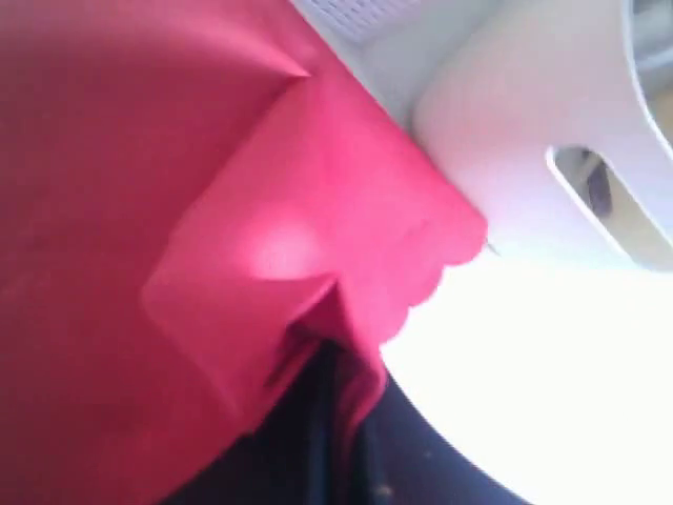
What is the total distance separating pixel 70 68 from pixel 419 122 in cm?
17.0

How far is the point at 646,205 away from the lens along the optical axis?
0.197 metres

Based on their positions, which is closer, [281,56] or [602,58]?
[602,58]

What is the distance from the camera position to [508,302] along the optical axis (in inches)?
12.80

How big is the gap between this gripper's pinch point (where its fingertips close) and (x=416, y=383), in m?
0.185

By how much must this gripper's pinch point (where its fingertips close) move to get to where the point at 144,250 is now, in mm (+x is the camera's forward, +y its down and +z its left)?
(116, -25, 88)

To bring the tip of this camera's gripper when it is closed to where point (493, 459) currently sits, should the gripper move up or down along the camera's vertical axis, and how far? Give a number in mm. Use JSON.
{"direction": "down", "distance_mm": 101}

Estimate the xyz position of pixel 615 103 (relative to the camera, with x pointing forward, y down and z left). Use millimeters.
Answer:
(174, -43, -94)

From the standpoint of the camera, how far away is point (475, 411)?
1.010 feet

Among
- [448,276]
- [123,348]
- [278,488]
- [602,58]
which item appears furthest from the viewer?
[448,276]

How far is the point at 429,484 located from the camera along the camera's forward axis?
0.065 m

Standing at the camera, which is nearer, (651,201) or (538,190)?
(651,201)

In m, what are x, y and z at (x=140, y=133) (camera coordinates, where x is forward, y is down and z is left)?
(0.240, -0.046, 0.089)

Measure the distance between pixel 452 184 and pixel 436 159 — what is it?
1.8 cm

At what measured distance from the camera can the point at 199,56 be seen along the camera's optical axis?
24.8 centimetres

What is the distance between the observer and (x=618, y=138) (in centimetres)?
18.2

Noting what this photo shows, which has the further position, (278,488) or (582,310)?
(582,310)

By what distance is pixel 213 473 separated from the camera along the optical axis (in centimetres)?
6.7

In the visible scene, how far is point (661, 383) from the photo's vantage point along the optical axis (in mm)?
375

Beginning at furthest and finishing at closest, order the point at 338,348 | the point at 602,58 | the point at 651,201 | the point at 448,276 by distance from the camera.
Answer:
the point at 448,276
the point at 651,201
the point at 602,58
the point at 338,348

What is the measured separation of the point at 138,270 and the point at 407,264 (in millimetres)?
137

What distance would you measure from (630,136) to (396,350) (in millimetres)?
162

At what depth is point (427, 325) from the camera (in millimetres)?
298

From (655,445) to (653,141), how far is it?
0.289 metres

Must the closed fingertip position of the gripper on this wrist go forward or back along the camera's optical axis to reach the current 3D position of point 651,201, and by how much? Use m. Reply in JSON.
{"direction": "forward", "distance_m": 0.073}

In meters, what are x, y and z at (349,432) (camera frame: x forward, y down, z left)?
(0.089, 0.034, -0.003)

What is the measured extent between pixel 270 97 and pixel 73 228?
110 millimetres
